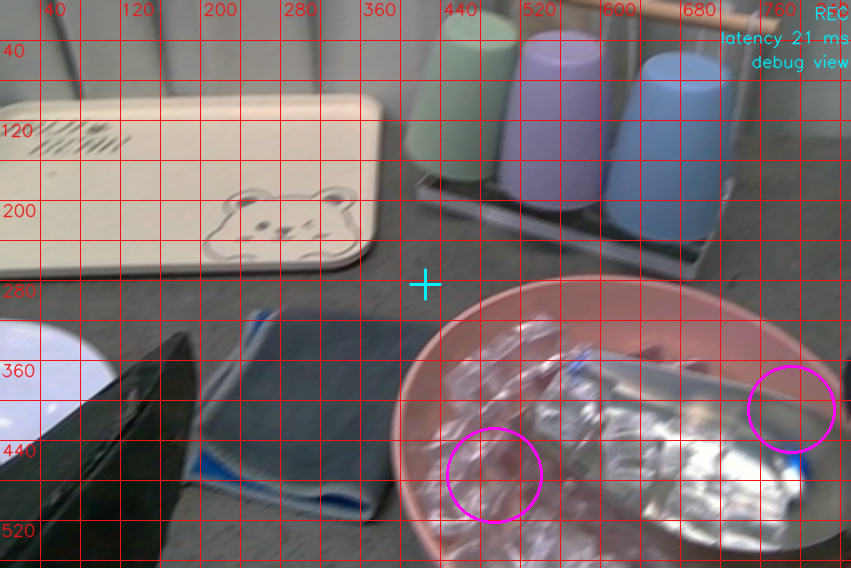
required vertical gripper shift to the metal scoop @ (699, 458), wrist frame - 20 cm down.
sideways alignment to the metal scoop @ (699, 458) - 10 cm to the right.
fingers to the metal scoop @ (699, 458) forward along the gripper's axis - 15 cm.
